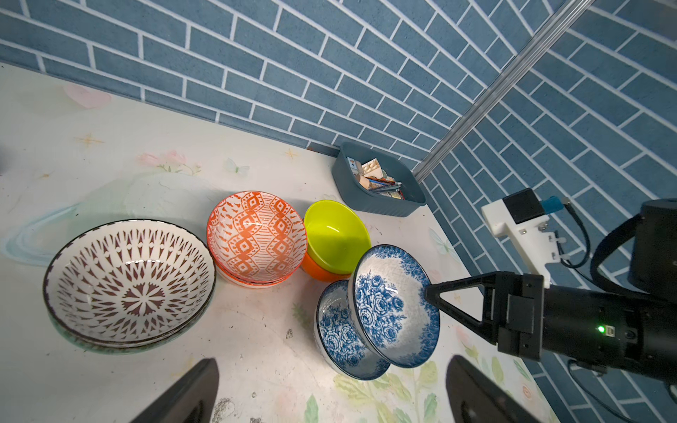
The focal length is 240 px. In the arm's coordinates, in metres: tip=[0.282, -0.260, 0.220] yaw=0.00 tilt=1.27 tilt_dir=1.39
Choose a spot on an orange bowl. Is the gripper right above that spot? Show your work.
Orange bowl: at (317, 271)
Where the gripper would land: (220, 420)
Offset right in the image ≈ 0.075 m
Offset up in the image ≈ 0.157 m
Image right, in the arm's axes = (cos(yaw), sin(yaw)) = (cos(0.00), sin(0.00)) = (1.000, 0.000)
Image up, in the arm's axes = (-sin(yaw), cos(yaw)) = (0.000, 1.000)
Move = offset right * image right + offset up * image up = 0.075 * (1.000, 0.000) + 0.157 * (0.000, 1.000) = (0.075, 0.157) m
New position = tip + move = (0.282, -0.260) + (0.075, 0.157) = (0.357, -0.103) m
Length of the move = sqrt(0.075^2 + 0.157^2) = 0.174 m
Lined up (within 0.02 m)? 0.174 >= 0.02, so no
